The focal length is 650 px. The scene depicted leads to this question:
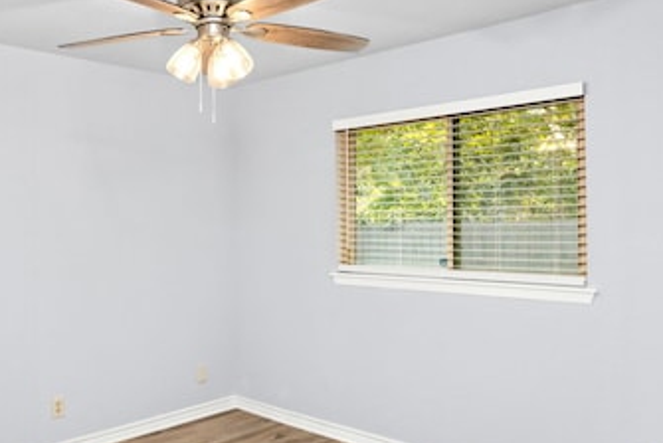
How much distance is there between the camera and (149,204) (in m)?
4.12

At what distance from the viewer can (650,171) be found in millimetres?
3017

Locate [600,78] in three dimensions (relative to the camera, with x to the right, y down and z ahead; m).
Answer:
(1.19, -0.65, 3.15)

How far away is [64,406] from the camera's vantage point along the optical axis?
3623 mm

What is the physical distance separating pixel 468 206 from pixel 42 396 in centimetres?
260

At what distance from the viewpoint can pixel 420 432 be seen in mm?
3738

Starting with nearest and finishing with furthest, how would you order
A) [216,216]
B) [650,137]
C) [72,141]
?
[650,137] < [72,141] < [216,216]

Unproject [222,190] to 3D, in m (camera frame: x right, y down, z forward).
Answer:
(-0.79, -0.22, 4.60)

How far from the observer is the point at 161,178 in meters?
4.21

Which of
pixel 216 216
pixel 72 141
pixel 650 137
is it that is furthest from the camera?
pixel 216 216

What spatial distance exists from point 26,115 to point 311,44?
187 centimetres

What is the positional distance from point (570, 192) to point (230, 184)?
229 centimetres

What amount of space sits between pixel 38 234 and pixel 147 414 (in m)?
1.37

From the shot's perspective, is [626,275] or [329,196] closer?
[626,275]

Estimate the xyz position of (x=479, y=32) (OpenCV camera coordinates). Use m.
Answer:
(0.74, -0.97, 3.52)

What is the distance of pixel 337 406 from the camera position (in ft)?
13.5

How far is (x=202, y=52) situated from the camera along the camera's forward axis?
2311mm

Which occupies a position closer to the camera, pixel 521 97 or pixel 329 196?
pixel 521 97

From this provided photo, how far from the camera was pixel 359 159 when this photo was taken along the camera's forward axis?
412 cm

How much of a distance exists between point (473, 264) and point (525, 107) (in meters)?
0.85

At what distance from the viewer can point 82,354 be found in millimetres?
3730

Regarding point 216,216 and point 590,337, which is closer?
point 590,337

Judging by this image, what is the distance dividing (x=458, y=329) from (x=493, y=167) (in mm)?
875
